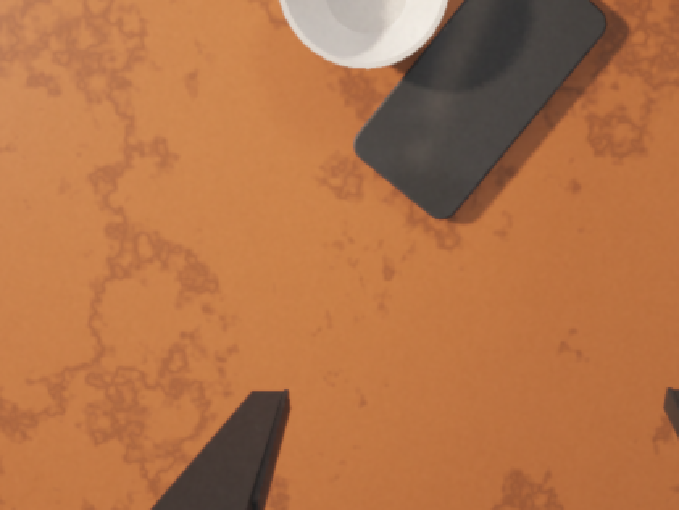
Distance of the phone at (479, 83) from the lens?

approximately 14.4in

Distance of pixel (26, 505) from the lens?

approximately 17.9in

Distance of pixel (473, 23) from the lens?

approximately 14.2in

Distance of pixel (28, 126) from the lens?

approximately 16.0in

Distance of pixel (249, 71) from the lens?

approximately 15.2in

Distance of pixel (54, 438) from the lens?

approximately 17.5in

